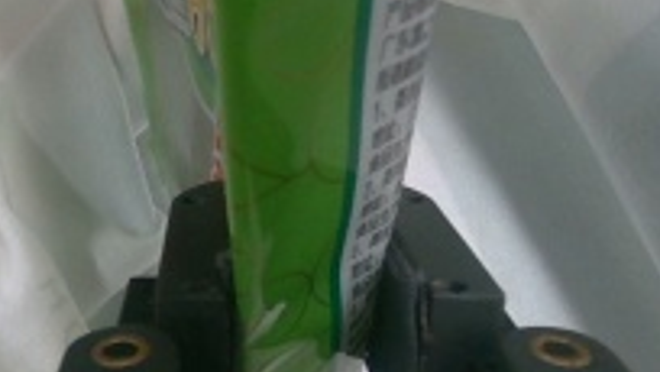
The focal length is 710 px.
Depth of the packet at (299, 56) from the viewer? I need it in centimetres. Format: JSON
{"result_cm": 5.7}
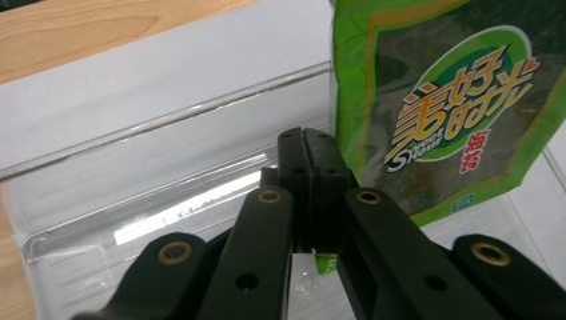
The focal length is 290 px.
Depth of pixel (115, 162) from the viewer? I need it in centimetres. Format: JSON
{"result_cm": 15.9}
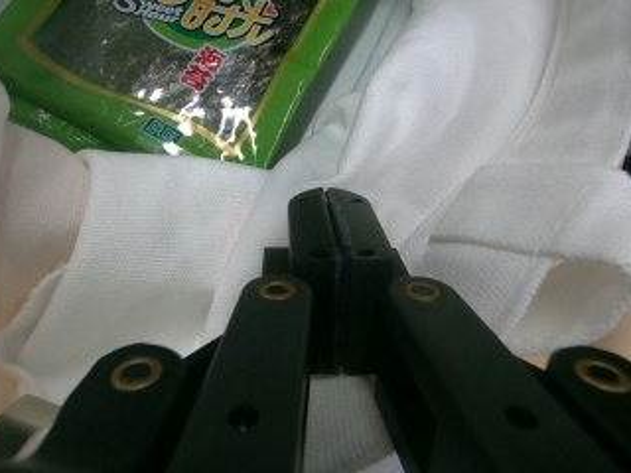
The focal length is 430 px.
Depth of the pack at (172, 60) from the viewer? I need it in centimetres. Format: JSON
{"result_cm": 15.2}
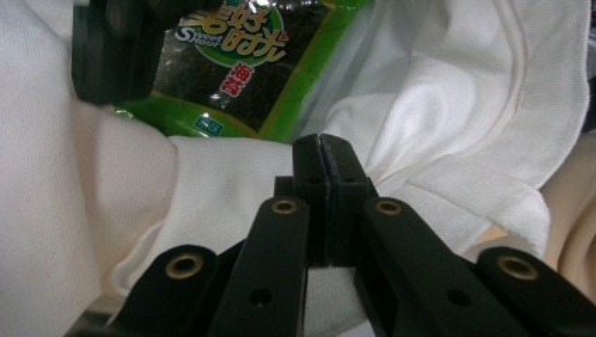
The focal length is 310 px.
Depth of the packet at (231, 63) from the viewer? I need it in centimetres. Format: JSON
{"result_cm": 16.2}
